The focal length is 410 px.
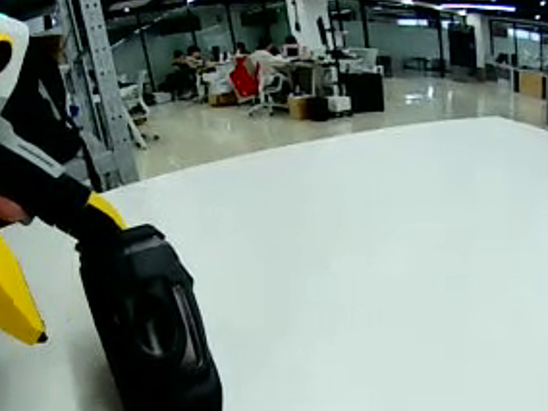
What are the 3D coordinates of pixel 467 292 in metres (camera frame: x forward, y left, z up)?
(0.265, -0.142, -0.053)

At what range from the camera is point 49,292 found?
295mm

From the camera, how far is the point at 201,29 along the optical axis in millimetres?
5861

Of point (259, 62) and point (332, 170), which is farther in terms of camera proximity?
point (259, 62)

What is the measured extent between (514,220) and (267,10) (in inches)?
251.85

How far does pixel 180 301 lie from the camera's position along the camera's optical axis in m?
0.163

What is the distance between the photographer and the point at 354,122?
403.9 cm

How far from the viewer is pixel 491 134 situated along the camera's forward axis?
766 millimetres

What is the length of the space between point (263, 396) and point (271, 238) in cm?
18.0

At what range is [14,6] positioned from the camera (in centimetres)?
92.3

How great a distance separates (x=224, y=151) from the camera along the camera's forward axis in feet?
10.932

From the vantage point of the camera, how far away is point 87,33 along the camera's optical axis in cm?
84.2

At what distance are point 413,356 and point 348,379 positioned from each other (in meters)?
0.043

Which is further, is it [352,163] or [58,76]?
[58,76]

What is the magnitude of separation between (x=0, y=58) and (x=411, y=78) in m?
6.620

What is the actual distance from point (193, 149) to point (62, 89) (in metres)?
2.536

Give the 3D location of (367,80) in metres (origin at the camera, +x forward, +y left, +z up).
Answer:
(4.396, -1.093, 1.425)

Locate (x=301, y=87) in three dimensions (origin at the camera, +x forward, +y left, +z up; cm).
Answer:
(458.2, -36.5, 135.5)

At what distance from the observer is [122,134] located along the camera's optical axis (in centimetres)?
95.3

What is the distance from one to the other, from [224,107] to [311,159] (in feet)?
16.256

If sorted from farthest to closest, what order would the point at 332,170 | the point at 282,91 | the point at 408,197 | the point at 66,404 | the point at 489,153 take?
1. the point at 282,91
2. the point at 489,153
3. the point at 332,170
4. the point at 408,197
5. the point at 66,404

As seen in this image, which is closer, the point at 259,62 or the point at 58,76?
the point at 58,76

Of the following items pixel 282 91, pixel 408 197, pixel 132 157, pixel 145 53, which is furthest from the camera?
pixel 145 53
